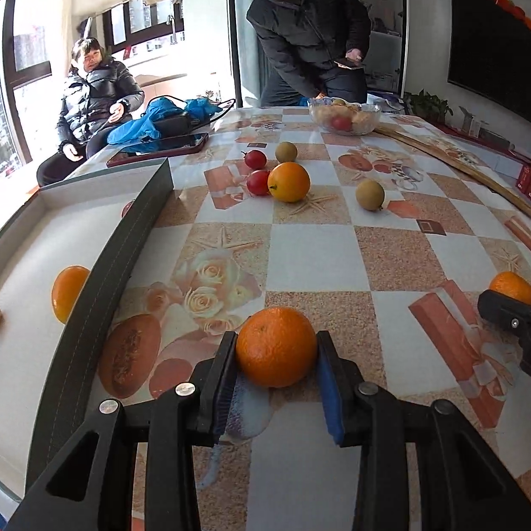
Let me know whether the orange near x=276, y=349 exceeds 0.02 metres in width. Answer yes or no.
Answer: yes
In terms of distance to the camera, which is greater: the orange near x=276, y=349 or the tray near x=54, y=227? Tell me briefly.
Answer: It would be the tray.
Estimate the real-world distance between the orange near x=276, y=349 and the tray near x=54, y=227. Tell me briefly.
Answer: It comes to 0.290 metres.
